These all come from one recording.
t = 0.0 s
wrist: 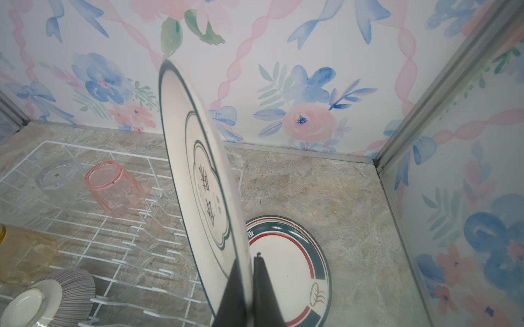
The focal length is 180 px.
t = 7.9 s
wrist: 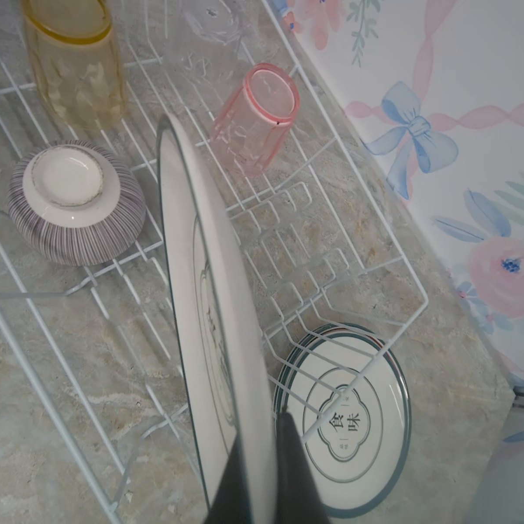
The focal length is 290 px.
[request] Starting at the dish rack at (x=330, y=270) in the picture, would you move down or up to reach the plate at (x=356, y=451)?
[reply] Down.
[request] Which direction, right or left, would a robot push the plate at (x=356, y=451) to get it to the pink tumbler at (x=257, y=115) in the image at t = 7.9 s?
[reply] Left.
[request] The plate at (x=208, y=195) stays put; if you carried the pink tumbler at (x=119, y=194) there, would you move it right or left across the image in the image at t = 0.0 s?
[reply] Right.
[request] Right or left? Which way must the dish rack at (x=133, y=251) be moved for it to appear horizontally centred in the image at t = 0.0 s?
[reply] Right.
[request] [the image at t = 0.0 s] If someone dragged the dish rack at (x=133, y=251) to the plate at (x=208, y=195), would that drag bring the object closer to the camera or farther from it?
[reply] Closer.
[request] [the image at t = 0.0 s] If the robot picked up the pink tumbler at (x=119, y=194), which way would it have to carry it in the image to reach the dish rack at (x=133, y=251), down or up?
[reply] Down.
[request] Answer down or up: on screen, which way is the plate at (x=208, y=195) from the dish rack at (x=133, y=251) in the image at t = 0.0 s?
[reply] Up.
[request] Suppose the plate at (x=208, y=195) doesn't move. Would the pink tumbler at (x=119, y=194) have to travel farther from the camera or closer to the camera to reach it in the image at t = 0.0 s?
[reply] Closer.
